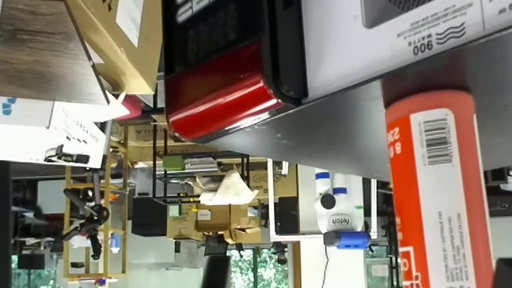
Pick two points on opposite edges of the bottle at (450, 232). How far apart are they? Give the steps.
Actual span ≈ 4.7 cm
Opposite edges: (398, 238), (488, 228)
Span in the image = √((488 − 398)² + (238 − 228)²) = 91 px
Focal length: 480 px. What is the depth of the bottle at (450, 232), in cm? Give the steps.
Depth = focal length × actual span / span in the image = 480 × 4.7 / 91 = 24.8 cm
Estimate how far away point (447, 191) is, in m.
0.254
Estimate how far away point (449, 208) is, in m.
0.253
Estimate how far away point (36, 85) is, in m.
1.161
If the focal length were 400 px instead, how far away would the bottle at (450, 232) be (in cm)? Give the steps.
Depth = focal length × actual span / span in the image = 400 × 4.7 / 91 = 20.7 cm
